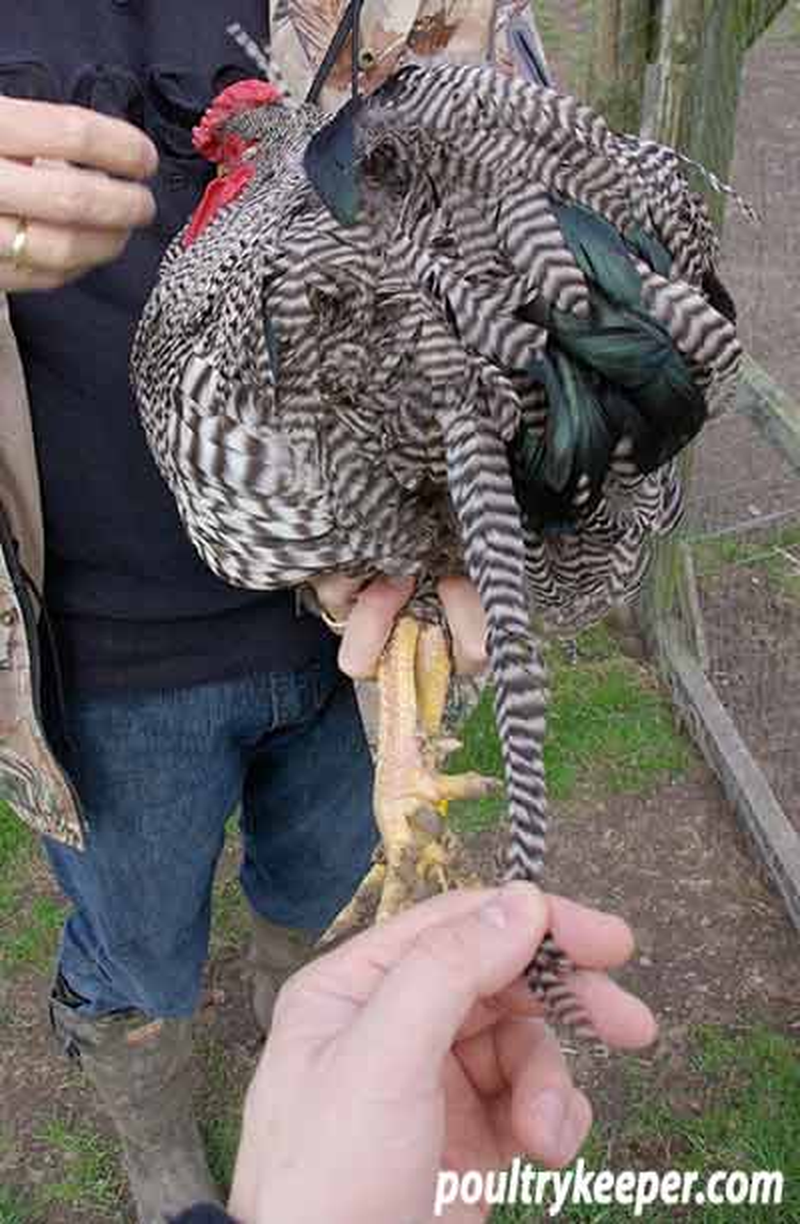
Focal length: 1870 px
Edge to edge, how wide is the barred chicken near column 437, row 389?
A. 15.8 cm
B. 30.4 cm
B.
Edge to edge, how wide is the long tail feather near column 511, row 663?
2.3 cm
What's the distance to the blue jeans near column 183, row 827 from the camera position?
A. 171.7 cm
B. 337.8 cm
C. 122.4 cm
D. 240.8 cm
C.
